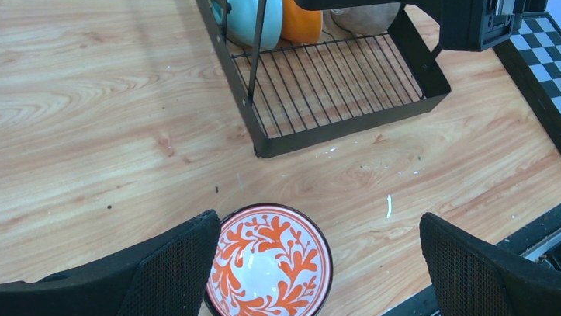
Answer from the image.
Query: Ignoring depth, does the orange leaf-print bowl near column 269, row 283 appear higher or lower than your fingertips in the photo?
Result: lower
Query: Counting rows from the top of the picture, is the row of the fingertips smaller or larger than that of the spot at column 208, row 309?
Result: smaller
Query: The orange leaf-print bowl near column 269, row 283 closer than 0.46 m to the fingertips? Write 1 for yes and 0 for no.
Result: 1
